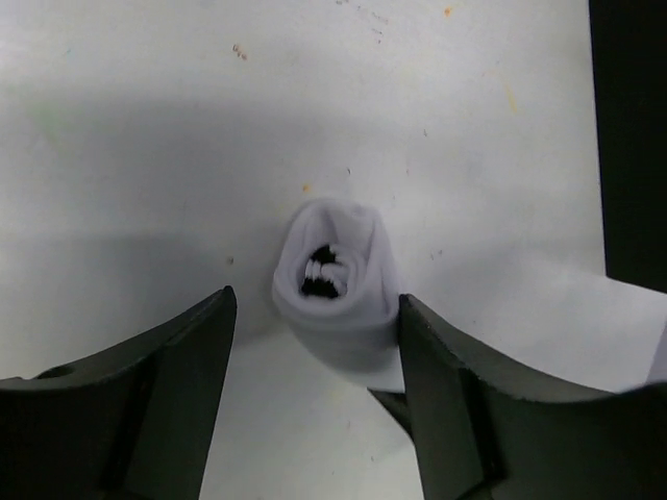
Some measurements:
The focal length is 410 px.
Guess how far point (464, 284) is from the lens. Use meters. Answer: I'd say 0.251 m.
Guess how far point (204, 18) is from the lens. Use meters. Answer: I'd say 0.132 m.
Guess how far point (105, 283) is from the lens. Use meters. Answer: I'd say 0.136 m.
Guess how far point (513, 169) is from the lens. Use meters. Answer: I'd say 0.249 m.
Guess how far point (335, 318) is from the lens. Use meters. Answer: I'd say 0.152 m.
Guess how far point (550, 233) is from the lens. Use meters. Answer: I'd say 0.297 m.
